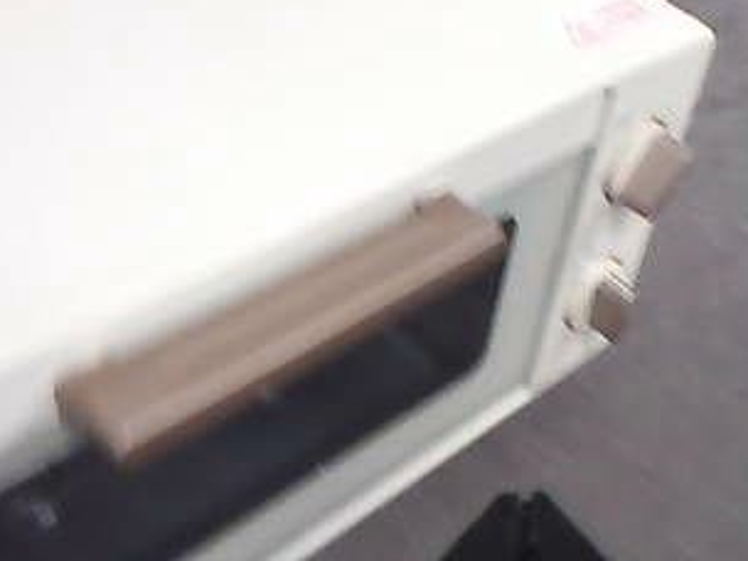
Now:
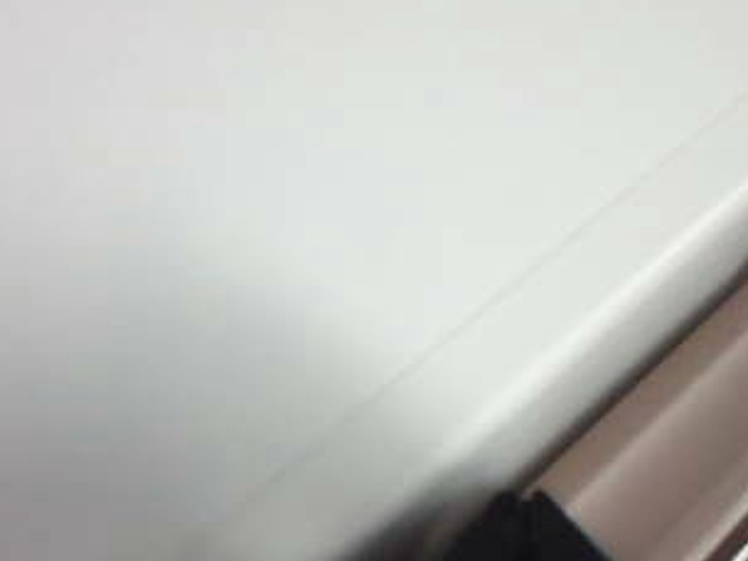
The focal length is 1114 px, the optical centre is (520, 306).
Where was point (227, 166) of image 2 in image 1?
[145, 127]
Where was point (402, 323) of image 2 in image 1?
[223, 202]
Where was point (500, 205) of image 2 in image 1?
[279, 163]
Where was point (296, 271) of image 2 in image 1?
[175, 175]
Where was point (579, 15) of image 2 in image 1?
[336, 90]
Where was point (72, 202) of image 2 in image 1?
[64, 131]
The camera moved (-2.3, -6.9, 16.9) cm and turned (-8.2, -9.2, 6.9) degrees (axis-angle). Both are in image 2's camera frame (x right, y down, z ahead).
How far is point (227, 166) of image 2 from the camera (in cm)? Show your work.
In image 1: (145, 127)
Lens distortion: small
Corrected for the turn = (145, 127) rotated by (8.2, 9.2, -6.9) degrees = (299, 6)
Disparity in y = 6 - 166 = -160 px
Pixels from centre = 6 - 306 = -300 px
Depth = (focal length · move down - pixels from centre · move ahead) / disparity = (1114 · (-6.9) - (-300) · 16.9) / (-160) = (-7686.6 - (-5070)) / (-160) = -2616.6 / (-160) = 16.4 cm
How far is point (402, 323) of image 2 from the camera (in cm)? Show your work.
In image 1: (223, 202)
Lens distortion: small
Corrected for the turn = (223, 202) rotated by (8.2, 9.2, -6.9) degrees = (384, 69)
Disparity in y = 69 - 323 = -254 px
Pixels from centre = 69 - 306 = -237 px
Depth = (focal length · move down - pixels from centre · move ahead) / disparity = (1114 · (-6.9) - (-237) · 16.9) / (-254) = (-7686.6 - (-4005.3)) / (-254) = -3681.3 / (-254) = 14.5 cm
